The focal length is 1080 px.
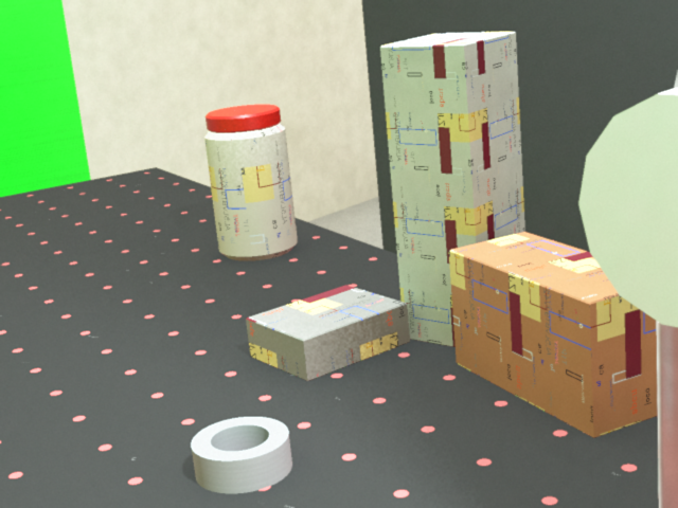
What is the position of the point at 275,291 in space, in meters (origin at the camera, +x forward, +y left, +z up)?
(0.886, 0.052, -0.031)

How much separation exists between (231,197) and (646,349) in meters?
0.469

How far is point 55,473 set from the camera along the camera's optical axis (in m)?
0.603

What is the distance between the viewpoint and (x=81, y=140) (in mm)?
2466

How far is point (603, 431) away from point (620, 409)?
0.015m

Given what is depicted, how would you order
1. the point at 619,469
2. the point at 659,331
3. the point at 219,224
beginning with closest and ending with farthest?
the point at 659,331 → the point at 619,469 → the point at 219,224

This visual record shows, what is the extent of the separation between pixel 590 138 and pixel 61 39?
152.0 centimetres

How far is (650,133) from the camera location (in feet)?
1.068

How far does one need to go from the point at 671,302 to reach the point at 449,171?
0.364 metres

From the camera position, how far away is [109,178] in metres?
1.425

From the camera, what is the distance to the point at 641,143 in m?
0.329

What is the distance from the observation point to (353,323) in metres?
0.712

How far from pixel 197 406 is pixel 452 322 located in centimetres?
17.9

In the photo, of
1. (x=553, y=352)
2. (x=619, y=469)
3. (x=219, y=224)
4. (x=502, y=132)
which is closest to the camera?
(x=619, y=469)

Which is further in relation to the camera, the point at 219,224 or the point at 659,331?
the point at 219,224

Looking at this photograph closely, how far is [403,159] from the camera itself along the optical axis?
0.712 m

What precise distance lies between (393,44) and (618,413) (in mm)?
274

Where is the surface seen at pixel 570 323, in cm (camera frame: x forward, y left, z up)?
(58.0, -12.4, -3.7)

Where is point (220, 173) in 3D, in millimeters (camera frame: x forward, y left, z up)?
(959, 105, 72)

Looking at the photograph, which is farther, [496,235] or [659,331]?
[496,235]

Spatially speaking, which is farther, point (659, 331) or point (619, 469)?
point (619, 469)

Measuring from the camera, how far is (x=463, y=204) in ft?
2.272

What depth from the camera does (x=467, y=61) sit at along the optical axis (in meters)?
0.665
